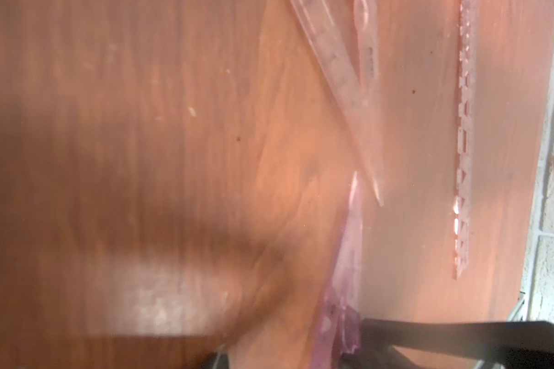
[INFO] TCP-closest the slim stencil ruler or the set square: The set square.
